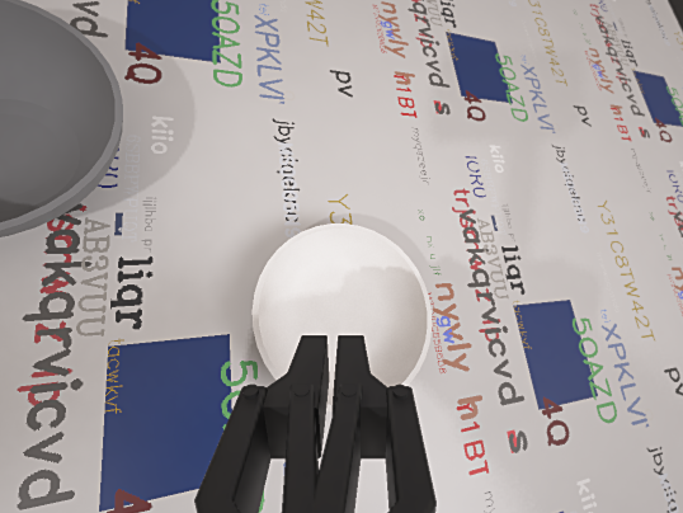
**Question:** From the jaws, how far left or right is the bowl located at 22,116?
**Answer:** 16.3 cm left.

**Question:** Should the TCP slide left or right to align with point 363,210?
**Answer:** Right.

**Question:** Verify: TCP axis passes within 3 cm of the bowl located at 343,300. (Y/N)
**Answer:** Y.

**Question:** In this image, how far are the gripper's fingertips from point 50,114?
**Answer:** Approx. 19.5 cm.

**Question:** How far is the bowl located at 343,300 in front of your fingers, counting only the direction they point?
**Answer:** Approx. 7.2 cm.

